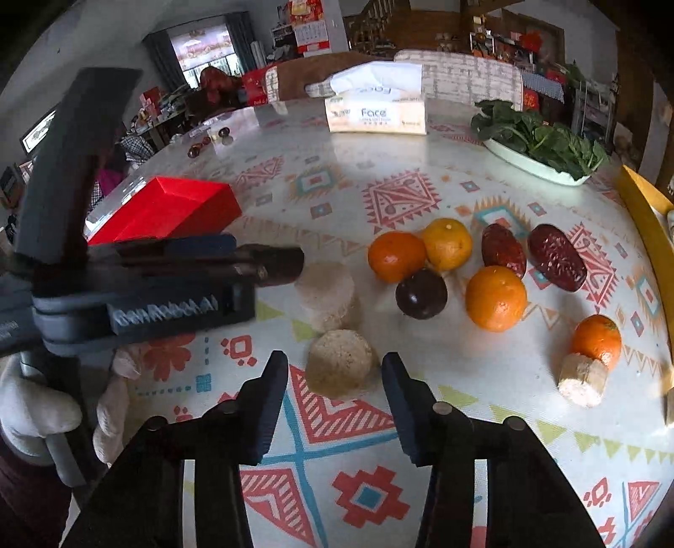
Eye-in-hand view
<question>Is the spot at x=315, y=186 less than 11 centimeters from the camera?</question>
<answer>nope</answer>
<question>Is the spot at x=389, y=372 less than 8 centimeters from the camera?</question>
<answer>nope</answer>
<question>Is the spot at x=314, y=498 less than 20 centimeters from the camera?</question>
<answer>yep</answer>
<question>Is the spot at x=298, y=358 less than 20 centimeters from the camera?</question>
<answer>yep</answer>
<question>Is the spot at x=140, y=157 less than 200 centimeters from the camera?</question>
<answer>yep</answer>
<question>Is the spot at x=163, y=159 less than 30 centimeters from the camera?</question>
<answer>nope</answer>
